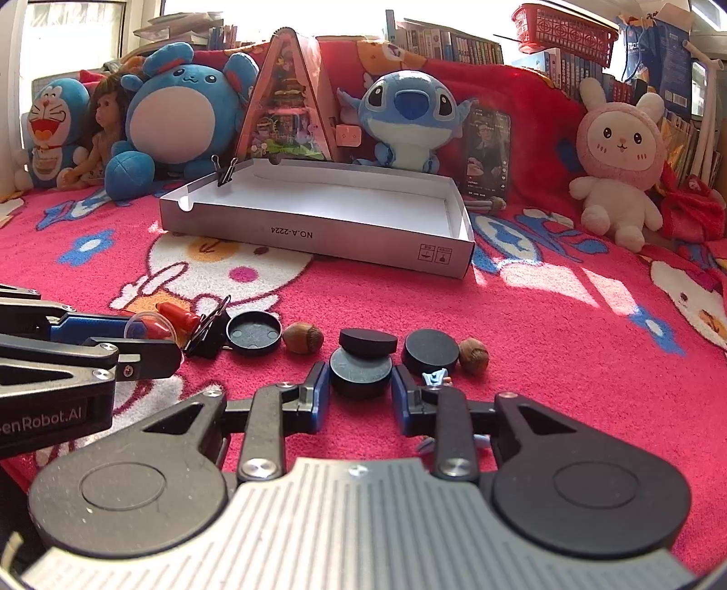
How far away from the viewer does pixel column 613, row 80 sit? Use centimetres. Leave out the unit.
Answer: 42.5
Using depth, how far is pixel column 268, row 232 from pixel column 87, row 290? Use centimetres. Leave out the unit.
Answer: 17.0
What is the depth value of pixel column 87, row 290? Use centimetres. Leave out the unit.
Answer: 21.4
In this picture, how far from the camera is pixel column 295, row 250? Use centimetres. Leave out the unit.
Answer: 29.1
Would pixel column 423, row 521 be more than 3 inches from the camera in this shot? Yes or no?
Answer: No
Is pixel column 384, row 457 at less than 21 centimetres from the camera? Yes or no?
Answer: Yes
